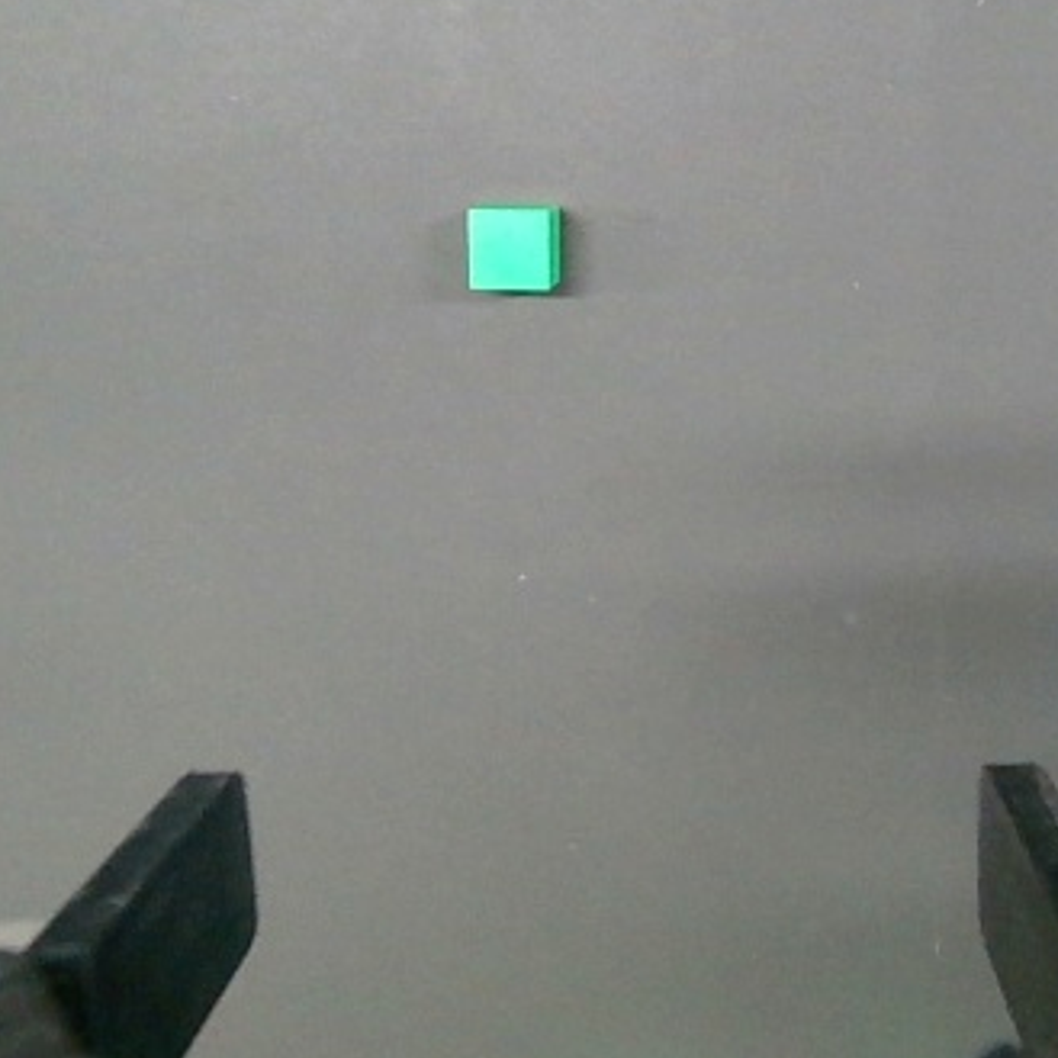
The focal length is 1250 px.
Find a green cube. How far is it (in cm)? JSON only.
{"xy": [512, 239], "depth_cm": 55.9}
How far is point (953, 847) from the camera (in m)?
0.624
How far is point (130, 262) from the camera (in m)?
0.582
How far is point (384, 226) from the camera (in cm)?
57.7
